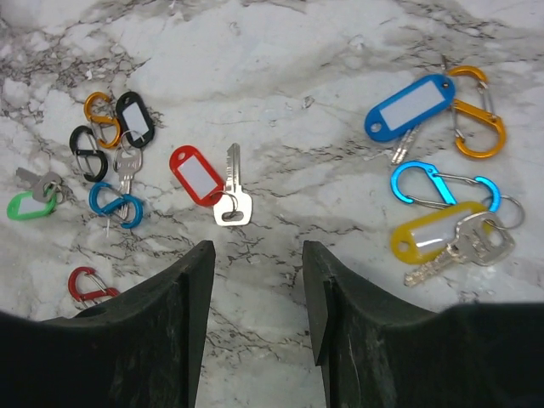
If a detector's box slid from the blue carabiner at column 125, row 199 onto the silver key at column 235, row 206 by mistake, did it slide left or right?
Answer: Right.
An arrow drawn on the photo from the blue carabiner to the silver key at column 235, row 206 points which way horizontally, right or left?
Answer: Right.
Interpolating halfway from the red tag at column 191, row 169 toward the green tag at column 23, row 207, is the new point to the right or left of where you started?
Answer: Left.
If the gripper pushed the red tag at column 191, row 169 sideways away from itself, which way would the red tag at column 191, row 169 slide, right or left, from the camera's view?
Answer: Left.
